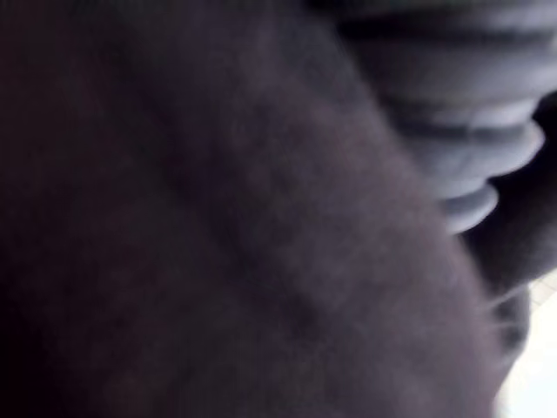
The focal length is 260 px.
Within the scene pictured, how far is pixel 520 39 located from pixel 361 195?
3.9cm

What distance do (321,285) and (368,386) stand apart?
2.5 cm

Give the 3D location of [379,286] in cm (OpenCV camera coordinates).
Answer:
(2.6, 1.9, 7.3)

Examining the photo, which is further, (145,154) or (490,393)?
(490,393)

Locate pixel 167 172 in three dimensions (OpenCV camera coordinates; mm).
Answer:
(-27, -10, 61)

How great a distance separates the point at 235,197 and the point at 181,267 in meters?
0.020

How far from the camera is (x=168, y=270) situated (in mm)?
58

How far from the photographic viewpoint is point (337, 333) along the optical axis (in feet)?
0.206

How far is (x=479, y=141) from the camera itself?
5.9 centimetres

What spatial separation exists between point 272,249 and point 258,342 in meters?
0.020

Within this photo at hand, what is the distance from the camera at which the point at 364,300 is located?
0.067 metres

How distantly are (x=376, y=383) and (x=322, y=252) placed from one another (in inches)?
1.29

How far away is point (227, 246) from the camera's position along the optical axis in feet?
0.203

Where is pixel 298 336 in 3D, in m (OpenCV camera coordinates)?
(0.003, 0.027, 0.060)

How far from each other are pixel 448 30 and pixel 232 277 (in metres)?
0.063

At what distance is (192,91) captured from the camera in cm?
6.2

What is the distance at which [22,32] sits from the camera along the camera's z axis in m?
0.054

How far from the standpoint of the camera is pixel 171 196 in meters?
0.061

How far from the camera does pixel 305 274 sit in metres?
0.064

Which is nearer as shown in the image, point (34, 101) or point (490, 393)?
point (34, 101)
